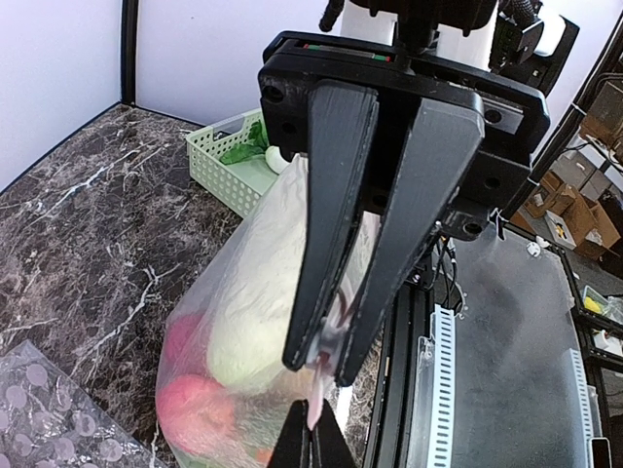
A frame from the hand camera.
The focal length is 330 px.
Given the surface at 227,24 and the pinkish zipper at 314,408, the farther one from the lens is the surface at 227,24.
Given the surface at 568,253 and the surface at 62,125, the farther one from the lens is the surface at 568,253.
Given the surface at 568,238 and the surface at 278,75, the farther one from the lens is the surface at 568,238.
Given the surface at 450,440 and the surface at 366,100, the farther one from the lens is the surface at 450,440.
